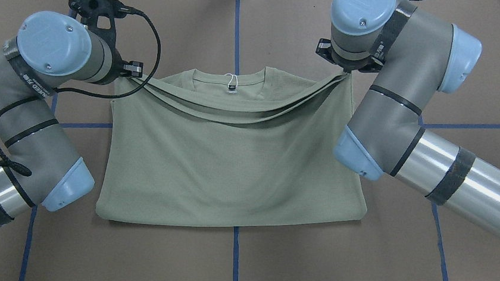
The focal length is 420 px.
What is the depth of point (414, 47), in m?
0.518
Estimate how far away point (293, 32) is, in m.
0.986
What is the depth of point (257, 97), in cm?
91.1
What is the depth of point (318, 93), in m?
0.869
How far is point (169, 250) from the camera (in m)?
0.801
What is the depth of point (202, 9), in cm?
101.6
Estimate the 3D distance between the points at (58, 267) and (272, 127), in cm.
50.5
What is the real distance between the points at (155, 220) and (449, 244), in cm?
57.6
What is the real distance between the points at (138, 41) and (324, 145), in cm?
49.8
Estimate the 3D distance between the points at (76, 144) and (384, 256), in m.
0.667
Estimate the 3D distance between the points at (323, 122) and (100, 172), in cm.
47.6
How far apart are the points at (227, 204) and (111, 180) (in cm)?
23.3
